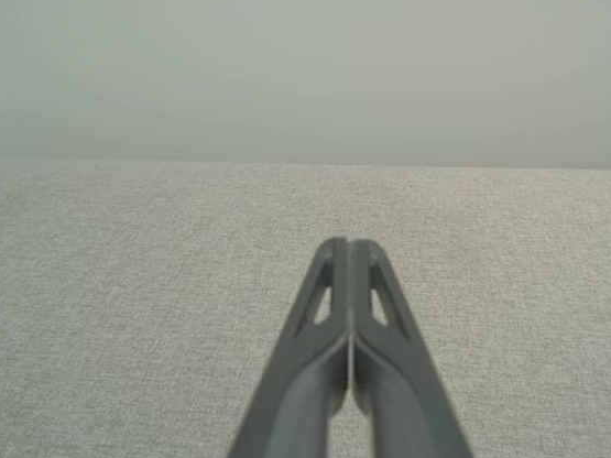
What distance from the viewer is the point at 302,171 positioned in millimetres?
490

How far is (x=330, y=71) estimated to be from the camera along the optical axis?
66.3 cm

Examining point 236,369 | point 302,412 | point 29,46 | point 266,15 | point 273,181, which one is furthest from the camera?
point 29,46

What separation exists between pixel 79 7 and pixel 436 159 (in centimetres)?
49.6

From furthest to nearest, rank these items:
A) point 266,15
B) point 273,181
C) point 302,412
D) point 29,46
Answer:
point 29,46 → point 266,15 → point 273,181 → point 302,412

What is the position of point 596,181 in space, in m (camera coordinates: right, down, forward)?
(0.253, -0.041, 0.455)

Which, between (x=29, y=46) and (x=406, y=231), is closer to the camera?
(x=406, y=231)

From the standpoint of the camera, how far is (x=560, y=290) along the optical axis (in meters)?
0.331

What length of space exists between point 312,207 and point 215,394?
0.595ft

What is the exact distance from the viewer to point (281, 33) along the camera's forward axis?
0.645 m

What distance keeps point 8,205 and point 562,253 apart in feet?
1.418

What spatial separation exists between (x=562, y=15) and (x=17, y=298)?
1.916 ft

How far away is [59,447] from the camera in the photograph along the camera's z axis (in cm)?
26.9

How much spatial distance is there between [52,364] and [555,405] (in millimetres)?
268

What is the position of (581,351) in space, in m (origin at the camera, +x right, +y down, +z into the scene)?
(0.152, 0.068, 0.292)

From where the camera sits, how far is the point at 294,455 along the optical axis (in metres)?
0.067

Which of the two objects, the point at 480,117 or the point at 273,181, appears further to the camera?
the point at 480,117

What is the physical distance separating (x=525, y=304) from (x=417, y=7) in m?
0.403

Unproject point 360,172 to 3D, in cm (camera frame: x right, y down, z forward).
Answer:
(5.0, -5.1, 48.0)

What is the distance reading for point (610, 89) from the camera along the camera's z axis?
606 millimetres

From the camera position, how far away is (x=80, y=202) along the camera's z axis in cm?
45.1

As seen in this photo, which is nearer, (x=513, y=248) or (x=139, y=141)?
(x=513, y=248)

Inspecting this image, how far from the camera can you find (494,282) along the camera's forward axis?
1.111ft
